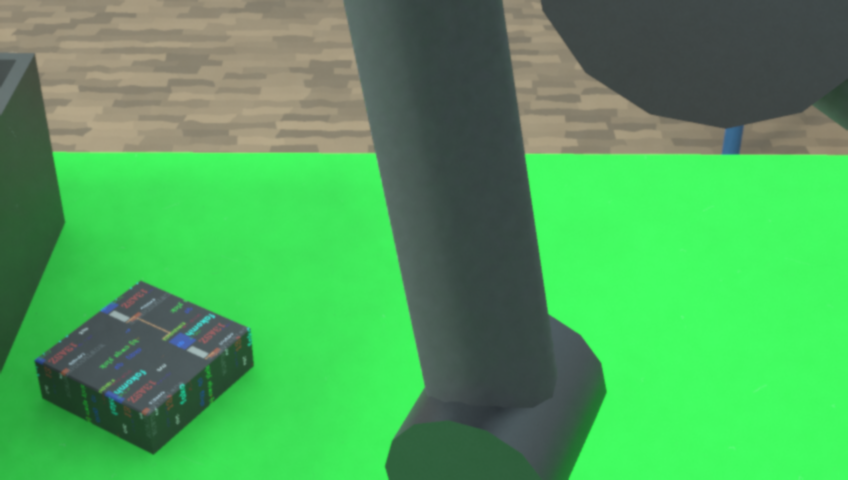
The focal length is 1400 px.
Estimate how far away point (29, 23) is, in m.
2.628
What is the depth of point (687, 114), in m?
0.235
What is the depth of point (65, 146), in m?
2.275
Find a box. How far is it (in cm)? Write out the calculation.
Pixel: (145, 365)
Edges: (81, 418), (205, 309)
Size in pixels = √((205 - 81)² + (418 - 309)²) = 165 px
True size ≈ 8.8 cm
Distance = focal length × true size / size in pixels = 1400 × 8.8 / 165 = 74.7 cm
